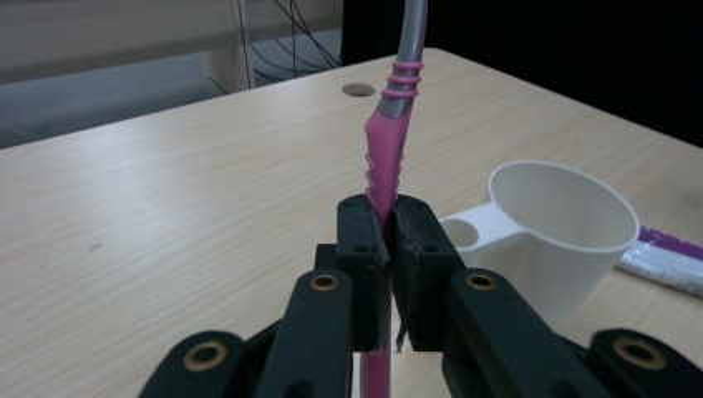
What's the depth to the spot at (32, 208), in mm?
Looks like 299 mm.
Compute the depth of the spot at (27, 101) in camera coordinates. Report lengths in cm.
That's 175 cm.
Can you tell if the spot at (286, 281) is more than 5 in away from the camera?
Yes.
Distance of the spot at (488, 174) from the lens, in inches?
Estimated at 15 in.
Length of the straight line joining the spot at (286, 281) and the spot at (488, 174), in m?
Around 0.24 m.
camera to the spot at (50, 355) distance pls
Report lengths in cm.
Somewhere near 21 cm.
